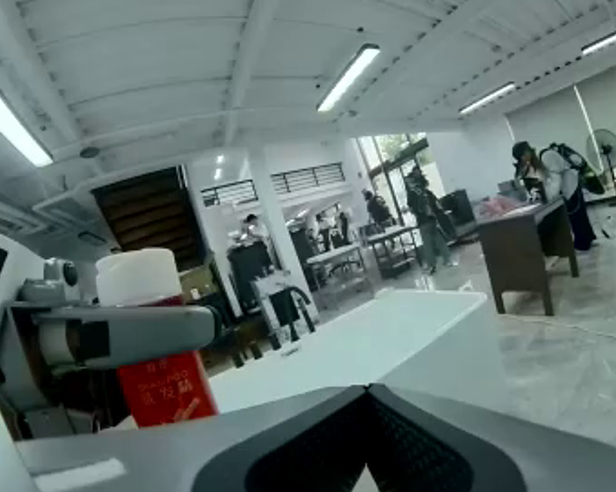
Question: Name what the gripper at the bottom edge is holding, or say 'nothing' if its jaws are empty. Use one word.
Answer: Nothing

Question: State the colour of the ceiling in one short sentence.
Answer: The ceiling is white.

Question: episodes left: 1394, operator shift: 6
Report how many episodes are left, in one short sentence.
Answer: There are 1394 episodes left.

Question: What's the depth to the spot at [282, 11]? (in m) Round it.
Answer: About 1.9m

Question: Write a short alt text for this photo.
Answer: Robot gripper's view of a busy, bright workspace

